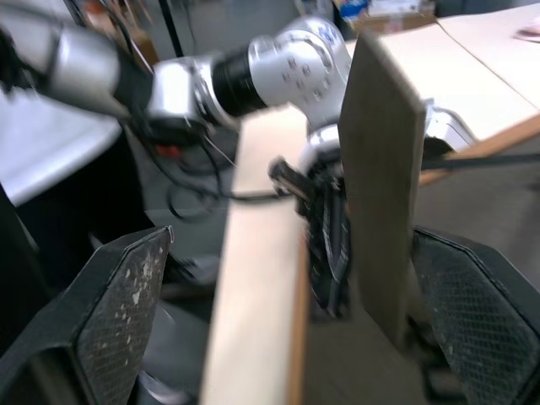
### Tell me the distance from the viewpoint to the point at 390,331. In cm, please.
13.3 centimetres.

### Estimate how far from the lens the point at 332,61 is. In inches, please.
10.0 inches.

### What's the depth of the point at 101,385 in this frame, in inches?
2.4 inches.

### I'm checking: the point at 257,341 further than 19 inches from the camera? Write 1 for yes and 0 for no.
0

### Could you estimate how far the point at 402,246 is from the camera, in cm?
9.7 centimetres.

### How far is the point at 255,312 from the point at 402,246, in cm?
20.4 centimetres.

